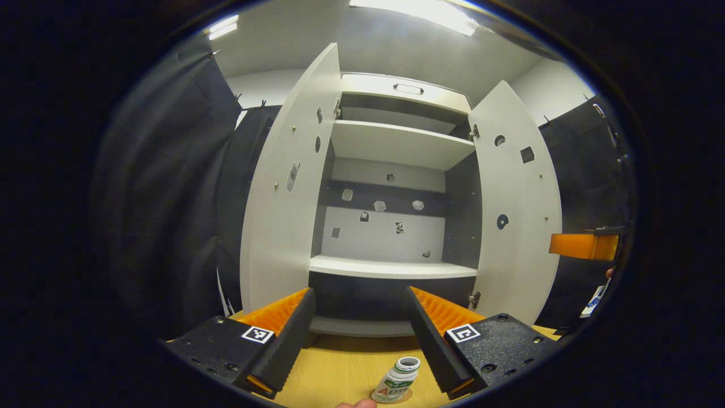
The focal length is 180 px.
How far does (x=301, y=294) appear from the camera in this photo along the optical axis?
135mm

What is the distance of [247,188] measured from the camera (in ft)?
2.90

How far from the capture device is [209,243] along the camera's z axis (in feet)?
2.19

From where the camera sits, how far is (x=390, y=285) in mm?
610

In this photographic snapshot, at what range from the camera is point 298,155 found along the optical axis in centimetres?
27.9

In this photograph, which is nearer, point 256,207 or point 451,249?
point 256,207

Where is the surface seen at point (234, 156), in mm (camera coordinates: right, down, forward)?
(-748, -337, 851)

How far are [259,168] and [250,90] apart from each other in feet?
7.09

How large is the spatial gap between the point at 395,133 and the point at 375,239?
0.44 metres

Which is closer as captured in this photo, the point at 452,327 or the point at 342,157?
the point at 452,327

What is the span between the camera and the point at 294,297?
12.5 centimetres

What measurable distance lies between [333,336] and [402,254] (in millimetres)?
454

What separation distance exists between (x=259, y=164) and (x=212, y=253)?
885 mm

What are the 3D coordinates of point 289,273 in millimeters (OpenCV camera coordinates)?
(-124, 134, 282)

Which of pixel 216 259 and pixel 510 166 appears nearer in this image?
pixel 510 166

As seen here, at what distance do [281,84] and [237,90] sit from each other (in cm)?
65.7

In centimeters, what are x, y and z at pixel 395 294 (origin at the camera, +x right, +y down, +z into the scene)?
(13.3, 38.5, 61.0)

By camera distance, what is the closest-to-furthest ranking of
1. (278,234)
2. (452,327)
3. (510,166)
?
(452,327)
(278,234)
(510,166)

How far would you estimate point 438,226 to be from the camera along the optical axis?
0.70 meters

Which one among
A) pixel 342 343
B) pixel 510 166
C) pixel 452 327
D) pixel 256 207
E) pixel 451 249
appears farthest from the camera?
pixel 451 249

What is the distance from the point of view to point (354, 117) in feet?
2.14

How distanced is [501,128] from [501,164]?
0.12 meters

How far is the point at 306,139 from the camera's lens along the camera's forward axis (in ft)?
0.98
